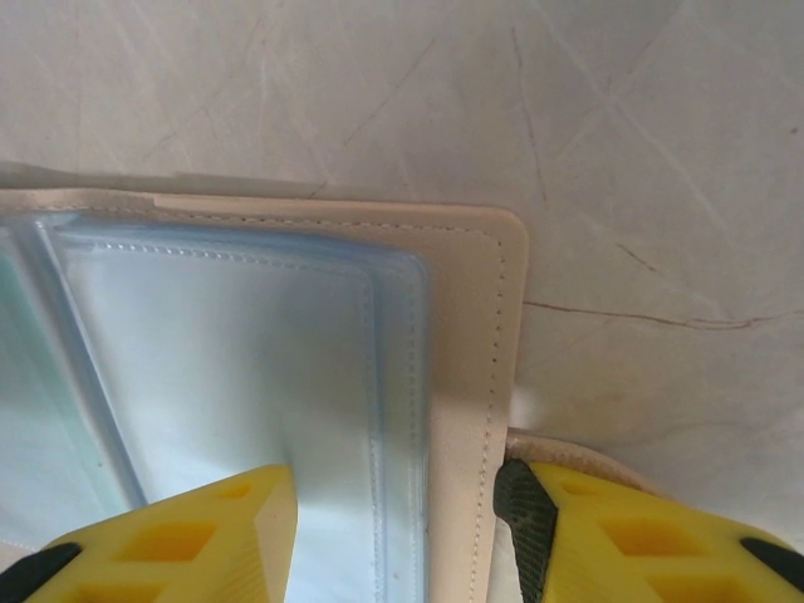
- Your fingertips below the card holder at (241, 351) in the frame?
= yes
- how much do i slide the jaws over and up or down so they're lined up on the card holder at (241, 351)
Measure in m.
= left 0.028, up 0.027
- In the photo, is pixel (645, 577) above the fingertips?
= no
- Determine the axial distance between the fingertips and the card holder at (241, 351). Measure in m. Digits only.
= 0.005
